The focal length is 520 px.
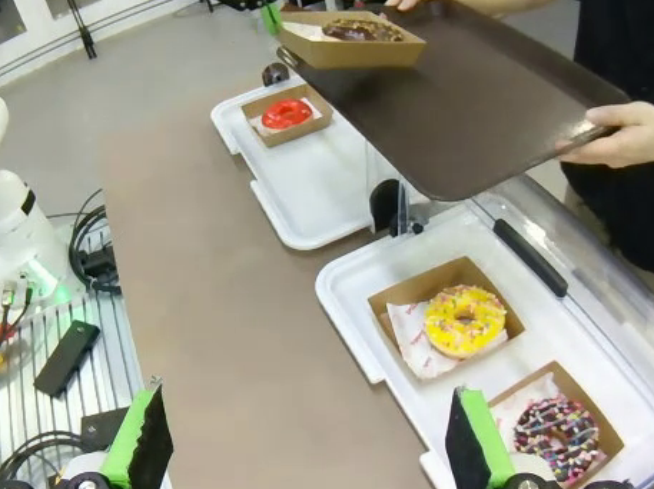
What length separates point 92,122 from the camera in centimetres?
295.8

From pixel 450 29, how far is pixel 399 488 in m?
0.569

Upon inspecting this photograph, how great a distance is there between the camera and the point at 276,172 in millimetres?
849

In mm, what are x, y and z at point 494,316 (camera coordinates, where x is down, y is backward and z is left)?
(81, -568, -192)

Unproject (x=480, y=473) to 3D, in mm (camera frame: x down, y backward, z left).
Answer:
(49, -101, -34)

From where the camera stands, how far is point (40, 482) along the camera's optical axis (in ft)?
2.154

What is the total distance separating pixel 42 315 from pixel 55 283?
6.8 centimetres

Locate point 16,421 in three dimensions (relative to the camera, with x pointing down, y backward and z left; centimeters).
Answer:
(30.4, -74.3, 53.0)

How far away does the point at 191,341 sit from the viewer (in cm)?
64.7

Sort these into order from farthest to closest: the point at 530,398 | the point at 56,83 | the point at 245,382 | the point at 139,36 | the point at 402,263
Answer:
the point at 139,36
the point at 56,83
the point at 402,263
the point at 245,382
the point at 530,398

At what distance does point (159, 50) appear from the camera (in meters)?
3.556

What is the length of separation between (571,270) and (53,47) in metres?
4.602

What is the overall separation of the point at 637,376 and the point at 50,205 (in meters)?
2.639

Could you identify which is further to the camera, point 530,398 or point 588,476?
point 530,398

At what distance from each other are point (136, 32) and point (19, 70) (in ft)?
3.636

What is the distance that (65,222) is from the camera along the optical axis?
1.090 meters

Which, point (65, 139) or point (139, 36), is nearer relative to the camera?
point (65, 139)

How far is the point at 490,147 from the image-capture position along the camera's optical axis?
0.472m

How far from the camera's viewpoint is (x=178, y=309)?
2.250ft

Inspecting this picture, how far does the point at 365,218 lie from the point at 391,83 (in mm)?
208

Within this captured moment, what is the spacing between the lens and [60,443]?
0.680m

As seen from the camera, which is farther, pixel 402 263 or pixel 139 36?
pixel 139 36

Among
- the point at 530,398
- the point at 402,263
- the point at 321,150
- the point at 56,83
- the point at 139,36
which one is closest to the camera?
the point at 530,398
